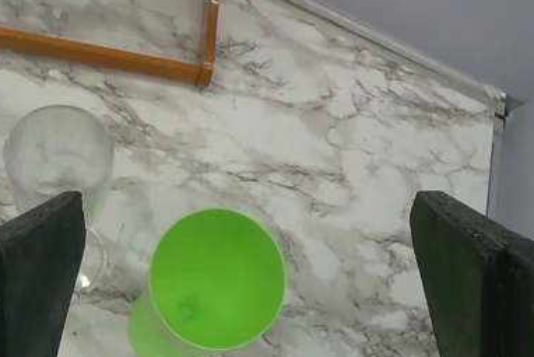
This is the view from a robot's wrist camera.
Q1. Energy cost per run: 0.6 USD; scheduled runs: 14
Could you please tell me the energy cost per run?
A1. The energy cost per run is 0.6 USD.

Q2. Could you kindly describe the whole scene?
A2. The photo looks down on a white surface with grey-brown marble veining, with a bright green cup-like vessel near the bottom and a clear one to its left. Part of an orange-brown frame or bar shows at the upper left, and a plain pale surface is at the upper right. Two dark gripper fingers come in from the left and right edges.

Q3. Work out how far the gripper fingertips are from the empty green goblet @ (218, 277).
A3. The gap is 25.5 centimetres.

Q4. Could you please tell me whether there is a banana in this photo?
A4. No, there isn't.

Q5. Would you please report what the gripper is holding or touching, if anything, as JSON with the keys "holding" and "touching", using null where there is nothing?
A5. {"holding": null, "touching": null}

